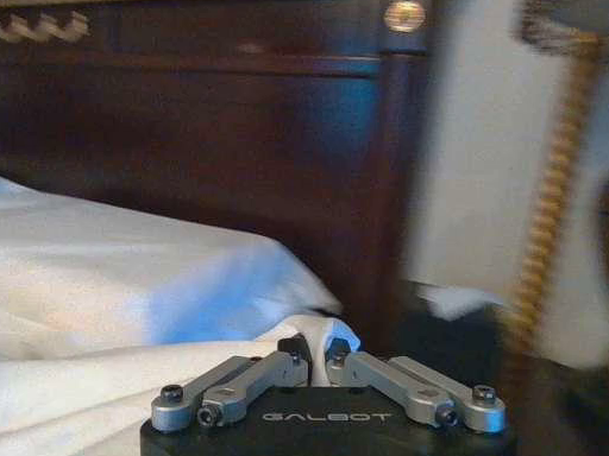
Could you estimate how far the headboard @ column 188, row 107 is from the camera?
approximately 82.4 cm
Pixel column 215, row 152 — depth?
approximately 82.1 cm
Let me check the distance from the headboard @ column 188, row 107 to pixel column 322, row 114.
approximately 25.5 cm
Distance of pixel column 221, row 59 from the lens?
approximately 78.0 cm
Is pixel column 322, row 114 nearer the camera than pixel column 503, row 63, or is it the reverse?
pixel column 322, row 114
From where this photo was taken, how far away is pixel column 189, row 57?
approximately 80.5 cm
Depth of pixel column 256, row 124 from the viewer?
approximately 77.9 cm
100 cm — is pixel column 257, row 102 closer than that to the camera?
yes
